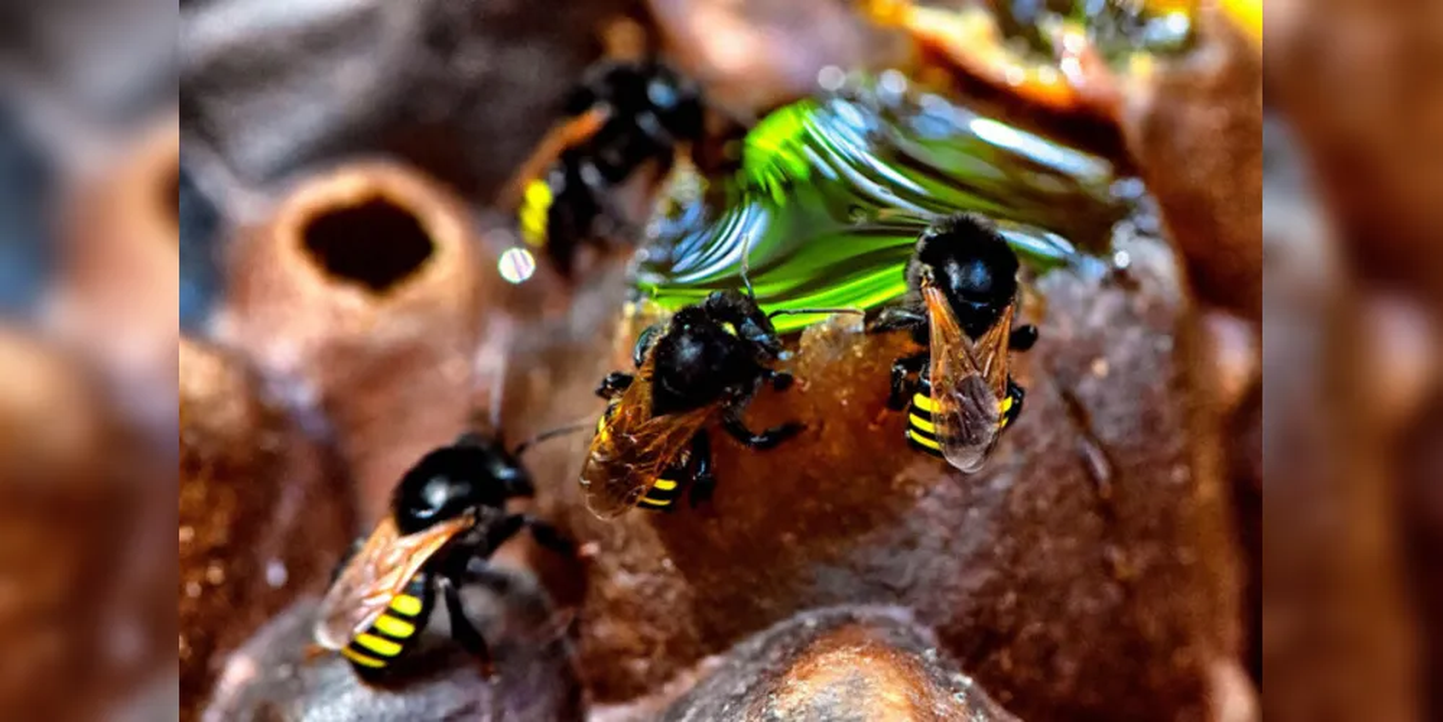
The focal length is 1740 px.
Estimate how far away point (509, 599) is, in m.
0.062
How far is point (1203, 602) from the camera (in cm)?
6.1
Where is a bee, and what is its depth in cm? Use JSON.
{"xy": [685, 402], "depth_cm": 5.7}
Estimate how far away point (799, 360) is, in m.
0.057
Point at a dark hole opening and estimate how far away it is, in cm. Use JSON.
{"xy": [369, 244], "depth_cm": 7.0}
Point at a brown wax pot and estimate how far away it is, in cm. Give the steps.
Pixel: (363, 314)
Opposite edges: (331, 172), (383, 510)
Size in pixels = sqrt((383 - 331)^2 + (510 - 172)^2) = 342 px
Physical size ≈ 1.3 cm
Distance from the camera = focal length * physical size / size in pixels = 1740 * 1.3 / 342 = 6.6 cm
